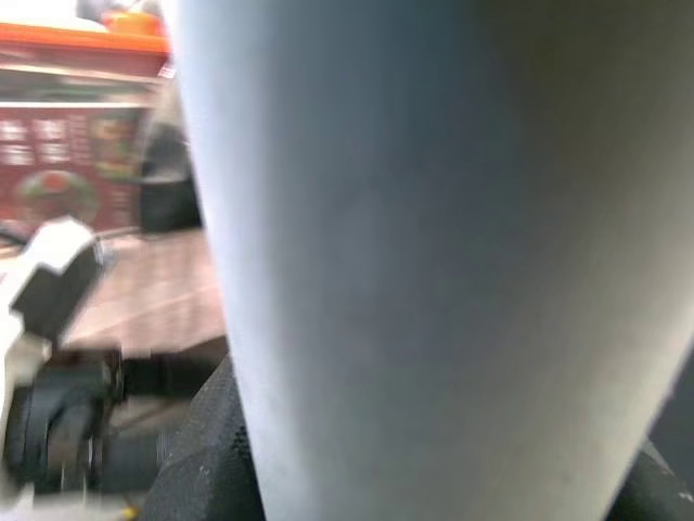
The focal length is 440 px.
Q1. I'm wondering how far the surface at 527,106 is from the leg located at 433,249. Use cm.
A1. About 1.6 centimetres, straight-line.

Q2. Please tell me the depth of the leg located at 433,249 as seen from the camera. Use cm.
A2. The depth is 4.6 centimetres.

Q3. What's the distance to the surface at 405,499 from the camera position? Use cm.
A3. 6.2 centimetres or so.

Q4. What's the distance to the surface at 285,481 from the camera position? Use cm.
A4. Looks like 6.7 centimetres.

Q5. Say the depth of the surface at 619,111. Use cm.
A5. The surface at 619,111 sits about 4.2 centimetres away.

Q6. Range to the surface at 669,377? Use cm.
A6. The camera is 6.1 centimetres from the surface at 669,377.

Q7. How far are the surface at 405,499 and the surface at 619,111 from each other? Use cm.
A7. That's roughly 5.6 centimetres.

Q8. How far is the surface at 283,162 from where the picture was taken? Use cm.
A8. About 4.7 centimetres from the camera.

